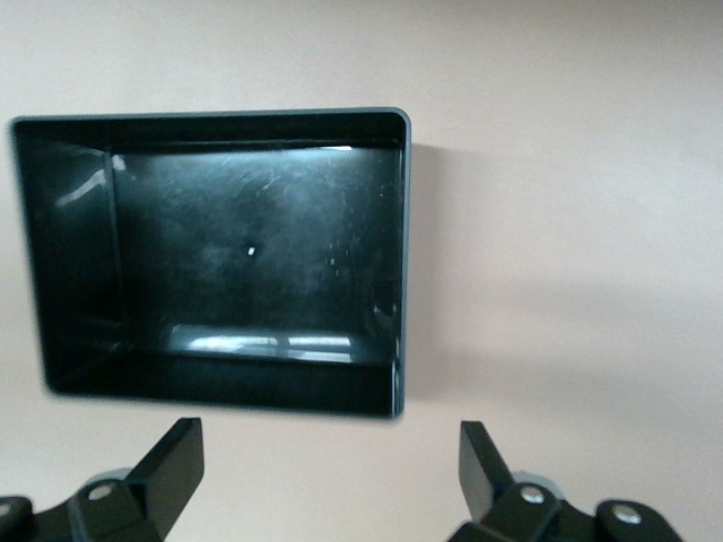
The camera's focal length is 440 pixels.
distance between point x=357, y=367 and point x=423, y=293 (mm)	100
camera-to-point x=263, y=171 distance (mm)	428
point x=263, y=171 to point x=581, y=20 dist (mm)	319
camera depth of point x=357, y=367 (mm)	442
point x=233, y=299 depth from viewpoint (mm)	454
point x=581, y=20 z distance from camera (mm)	383
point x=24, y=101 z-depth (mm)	459
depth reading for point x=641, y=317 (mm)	415
